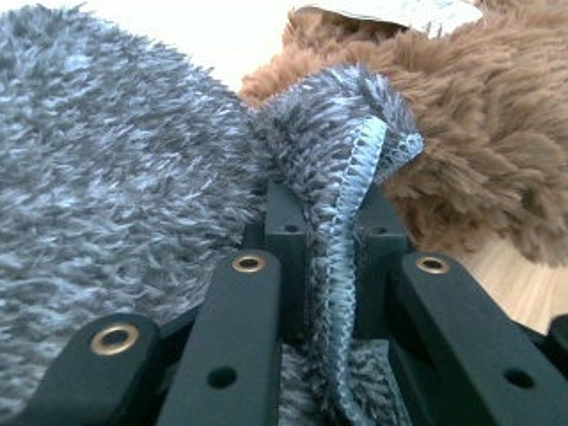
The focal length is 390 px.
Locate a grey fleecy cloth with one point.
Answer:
(80, 220)

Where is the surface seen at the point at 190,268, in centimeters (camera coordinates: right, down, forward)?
(-3.0, 1.8, 12.4)

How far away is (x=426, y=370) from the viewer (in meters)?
0.068

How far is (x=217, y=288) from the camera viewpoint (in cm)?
6.9

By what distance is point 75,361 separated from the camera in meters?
0.056

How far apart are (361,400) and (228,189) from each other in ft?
0.258

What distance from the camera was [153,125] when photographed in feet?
0.501

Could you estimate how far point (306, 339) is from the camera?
9.1 cm

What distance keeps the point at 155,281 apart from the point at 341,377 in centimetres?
6.6

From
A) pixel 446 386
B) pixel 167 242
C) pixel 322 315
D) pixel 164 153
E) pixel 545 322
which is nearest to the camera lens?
pixel 446 386

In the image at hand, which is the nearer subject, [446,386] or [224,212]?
[446,386]

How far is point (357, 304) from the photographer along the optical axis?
0.084m

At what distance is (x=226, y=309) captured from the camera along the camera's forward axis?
6.3 centimetres

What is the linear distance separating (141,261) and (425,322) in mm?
91

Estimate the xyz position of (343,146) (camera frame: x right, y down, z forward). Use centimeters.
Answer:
(1.5, -1.6, 9.4)

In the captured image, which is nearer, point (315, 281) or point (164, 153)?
point (315, 281)

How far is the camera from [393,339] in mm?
79

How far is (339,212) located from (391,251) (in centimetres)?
1.5
